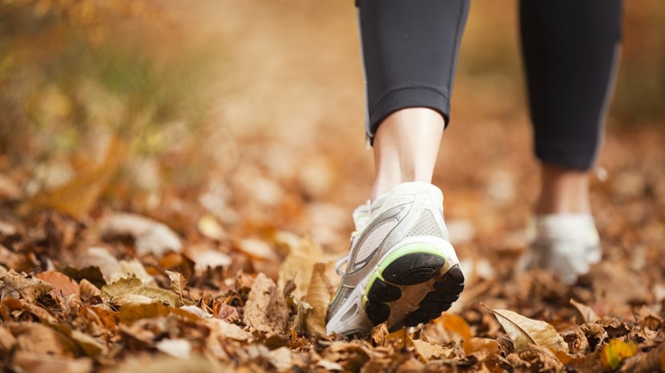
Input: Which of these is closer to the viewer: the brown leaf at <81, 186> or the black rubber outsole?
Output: black rubber outsole
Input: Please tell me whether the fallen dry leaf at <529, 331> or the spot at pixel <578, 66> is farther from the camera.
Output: spot at pixel <578, 66>
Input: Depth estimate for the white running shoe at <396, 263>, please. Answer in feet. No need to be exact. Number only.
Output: 3
